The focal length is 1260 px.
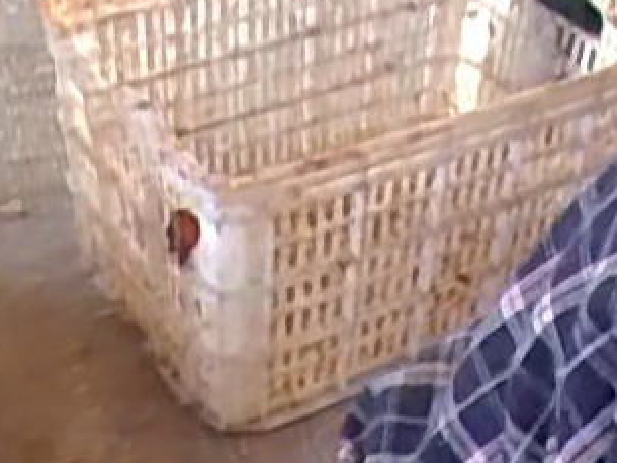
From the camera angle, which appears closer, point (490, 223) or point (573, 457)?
point (573, 457)

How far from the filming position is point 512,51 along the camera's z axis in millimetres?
1484

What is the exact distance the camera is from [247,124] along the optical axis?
1.425 meters

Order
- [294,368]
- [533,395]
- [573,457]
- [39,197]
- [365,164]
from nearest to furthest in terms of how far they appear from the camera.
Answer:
[573,457] → [533,395] → [365,164] → [294,368] → [39,197]

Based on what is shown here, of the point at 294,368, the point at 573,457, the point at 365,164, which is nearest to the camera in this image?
the point at 573,457

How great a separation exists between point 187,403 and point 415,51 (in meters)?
0.569

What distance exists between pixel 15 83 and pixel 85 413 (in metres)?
0.627

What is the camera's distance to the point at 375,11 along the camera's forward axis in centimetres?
146.5

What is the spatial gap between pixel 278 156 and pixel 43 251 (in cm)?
29.9

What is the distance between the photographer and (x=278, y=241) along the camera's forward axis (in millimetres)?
1013

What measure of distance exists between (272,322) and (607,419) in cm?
81.0

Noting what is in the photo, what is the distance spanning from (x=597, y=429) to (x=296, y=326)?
0.826 m

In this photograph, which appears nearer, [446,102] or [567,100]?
[567,100]

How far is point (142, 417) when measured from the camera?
1.143 meters

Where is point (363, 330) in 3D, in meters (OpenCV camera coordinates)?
(0.050, 0.091, 1.152)

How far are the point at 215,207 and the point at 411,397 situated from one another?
1.890 feet

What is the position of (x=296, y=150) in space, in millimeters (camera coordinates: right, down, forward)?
(-14, -94, 1491)

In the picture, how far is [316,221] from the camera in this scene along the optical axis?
40.39 inches

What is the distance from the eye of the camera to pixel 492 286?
1.213 meters

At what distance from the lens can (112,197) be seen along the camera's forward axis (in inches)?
45.49

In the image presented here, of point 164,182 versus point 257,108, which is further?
point 257,108

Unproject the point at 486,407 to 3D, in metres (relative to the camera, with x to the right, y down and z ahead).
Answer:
(0.049, 0.048, 0.344)

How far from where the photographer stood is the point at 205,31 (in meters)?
1.369
